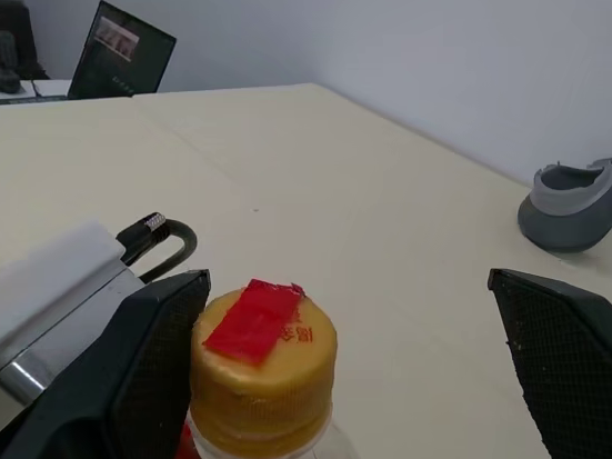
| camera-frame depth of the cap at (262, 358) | 8 cm |
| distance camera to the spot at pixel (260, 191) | 48 cm |
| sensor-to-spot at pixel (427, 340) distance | 33 cm |
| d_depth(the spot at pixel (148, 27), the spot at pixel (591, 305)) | 79 cm |
